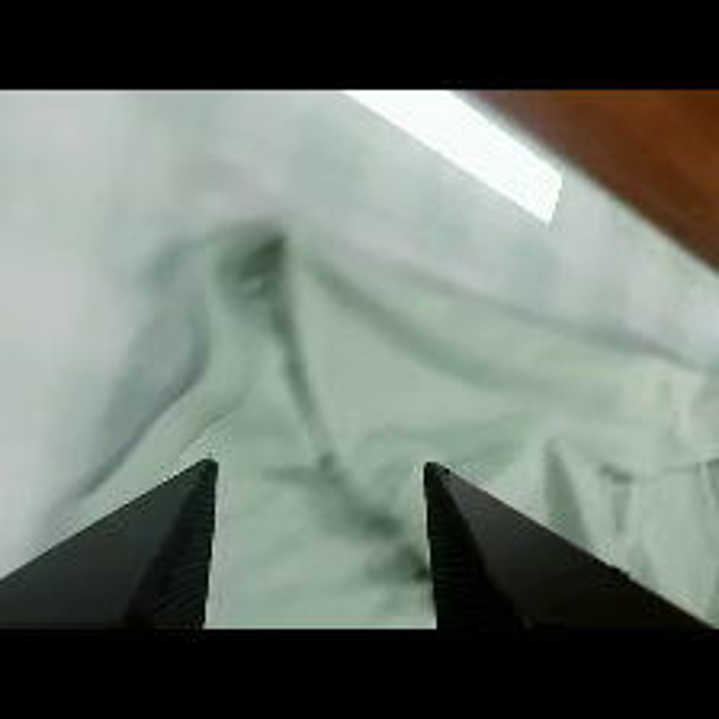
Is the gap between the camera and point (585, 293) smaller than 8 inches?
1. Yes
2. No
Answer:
2
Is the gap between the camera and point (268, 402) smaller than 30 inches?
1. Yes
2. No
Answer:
1
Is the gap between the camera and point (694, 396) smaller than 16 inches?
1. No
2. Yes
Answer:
1
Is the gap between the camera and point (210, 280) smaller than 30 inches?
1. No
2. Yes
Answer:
2
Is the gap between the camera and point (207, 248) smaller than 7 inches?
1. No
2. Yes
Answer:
1
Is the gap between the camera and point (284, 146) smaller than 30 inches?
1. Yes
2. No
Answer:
1
